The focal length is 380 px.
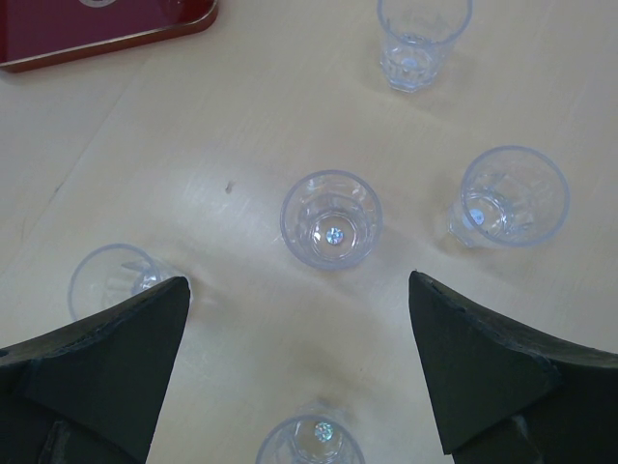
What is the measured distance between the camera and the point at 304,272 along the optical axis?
0.995ft

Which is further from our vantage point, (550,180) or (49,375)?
(550,180)

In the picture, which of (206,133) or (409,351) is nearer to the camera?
(409,351)

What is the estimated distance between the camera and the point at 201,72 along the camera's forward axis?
1.133ft

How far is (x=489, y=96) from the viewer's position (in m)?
0.317

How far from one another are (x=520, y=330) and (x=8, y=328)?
384 mm

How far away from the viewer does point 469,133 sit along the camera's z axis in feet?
1.025

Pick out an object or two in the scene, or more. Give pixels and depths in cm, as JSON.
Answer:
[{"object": "tray", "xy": [107, 29], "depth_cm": 35.9}]

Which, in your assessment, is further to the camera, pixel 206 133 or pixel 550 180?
pixel 206 133

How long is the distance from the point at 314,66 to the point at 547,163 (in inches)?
8.07

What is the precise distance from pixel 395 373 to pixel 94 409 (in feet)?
0.776

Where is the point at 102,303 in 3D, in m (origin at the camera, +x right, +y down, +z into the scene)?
(-0.172, 0.056, 0.312)

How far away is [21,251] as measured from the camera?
12.94 inches

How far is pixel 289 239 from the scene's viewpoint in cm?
30.8

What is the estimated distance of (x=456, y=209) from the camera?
300 mm

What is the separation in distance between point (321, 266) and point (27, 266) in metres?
0.254

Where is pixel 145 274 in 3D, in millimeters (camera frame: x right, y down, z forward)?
(-137, 32, 314)

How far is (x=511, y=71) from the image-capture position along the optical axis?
320 millimetres
